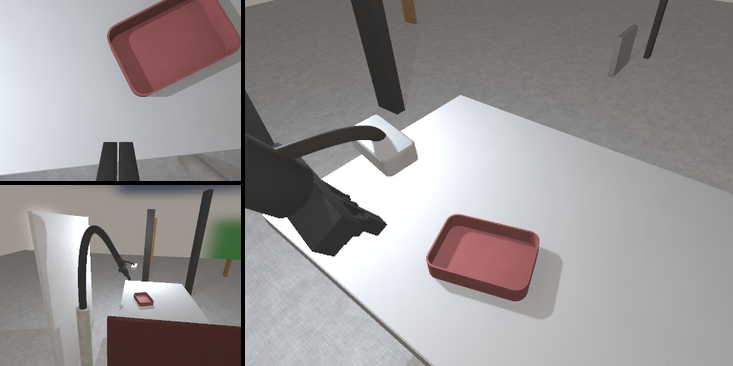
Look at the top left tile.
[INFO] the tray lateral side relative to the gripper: right
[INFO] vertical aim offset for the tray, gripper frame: 44 millimeters up
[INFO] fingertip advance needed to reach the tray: 164 millimeters
